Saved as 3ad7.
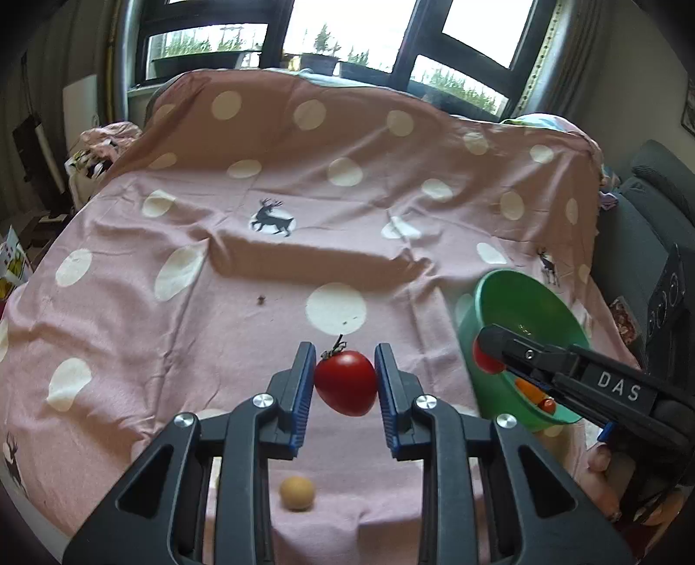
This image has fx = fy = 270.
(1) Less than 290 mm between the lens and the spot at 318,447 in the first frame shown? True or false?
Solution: True.
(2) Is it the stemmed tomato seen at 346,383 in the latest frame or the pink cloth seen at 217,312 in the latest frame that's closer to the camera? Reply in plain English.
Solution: When the stemmed tomato seen at 346,383 in the latest frame and the pink cloth seen at 217,312 in the latest frame are compared by distance to the camera, the closer is the stemmed tomato.
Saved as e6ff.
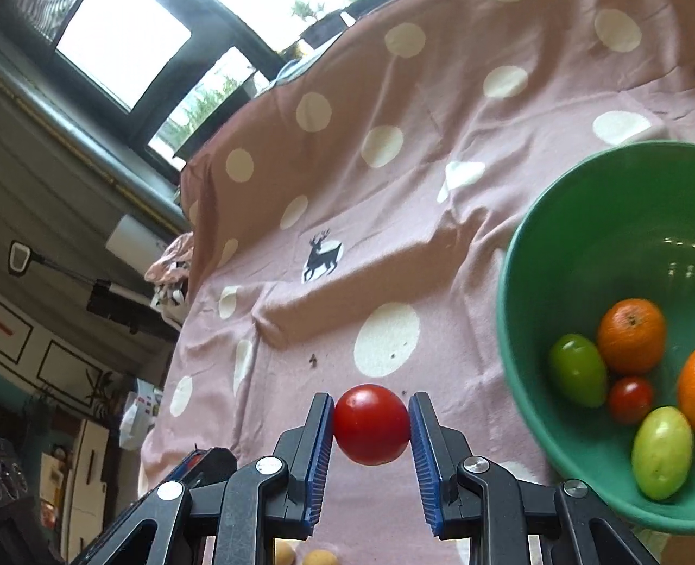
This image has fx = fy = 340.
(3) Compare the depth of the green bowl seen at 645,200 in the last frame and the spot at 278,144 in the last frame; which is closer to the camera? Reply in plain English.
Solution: Comparing how far the green bowl seen at 645,200 in the last frame and the spot at 278,144 in the last frame are from the camera, the nearer is the green bowl seen at 645,200 in the last frame.
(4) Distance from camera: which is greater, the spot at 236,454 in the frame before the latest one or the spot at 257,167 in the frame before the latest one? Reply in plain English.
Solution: Between the spot at 236,454 in the frame before the latest one and the spot at 257,167 in the frame before the latest one, the object deeper in the scene is the spot at 257,167 in the frame before the latest one.
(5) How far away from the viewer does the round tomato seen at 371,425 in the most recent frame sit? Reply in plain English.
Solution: Looking through the camera, the round tomato seen at 371,425 in the most recent frame is about 103 mm away.
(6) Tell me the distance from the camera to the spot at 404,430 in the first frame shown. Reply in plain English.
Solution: The z-distance from the camera to the spot at 404,430 in the first frame shown is 72 mm.
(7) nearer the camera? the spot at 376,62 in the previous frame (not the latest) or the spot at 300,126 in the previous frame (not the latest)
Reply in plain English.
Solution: Of the spot at 300,126 in the previous frame (not the latest) and the spot at 376,62 in the previous frame (not the latest), the one nearer the lens is the spot at 300,126 in the previous frame (not the latest).
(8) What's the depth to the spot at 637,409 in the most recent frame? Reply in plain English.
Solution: The camera's distance to the spot at 637,409 in the most recent frame comes out to 111 mm.
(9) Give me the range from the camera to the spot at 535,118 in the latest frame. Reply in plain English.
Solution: In camera coordinates, the spot at 535,118 in the latest frame has a depth of 313 mm.
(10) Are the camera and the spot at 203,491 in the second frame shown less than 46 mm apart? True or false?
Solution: False.
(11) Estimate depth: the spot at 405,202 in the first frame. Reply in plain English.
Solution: Seen from the camera, the spot at 405,202 in the first frame lies at a depth of 471 mm.
